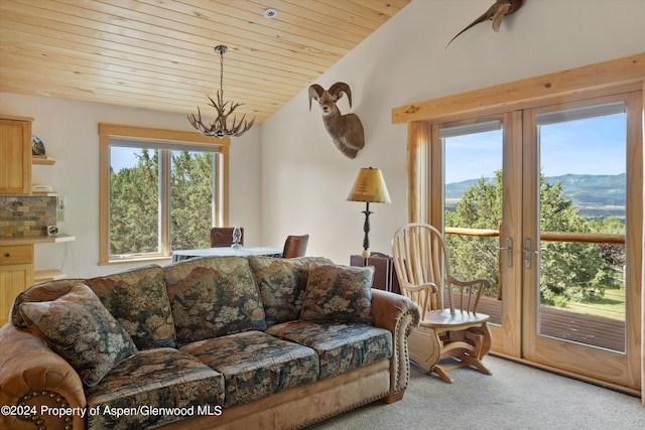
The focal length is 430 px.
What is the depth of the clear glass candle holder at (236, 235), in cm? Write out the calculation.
Endpoints: (238, 225), (235, 249)
Real size ~ 26.8 cm
Size in the image = sqrt((238 - 235)**2 + (249 - 225)**2) = 24 px
Depth = focal length * real size / size in the image = 430 * 26.8 / 24 = 480.2 cm
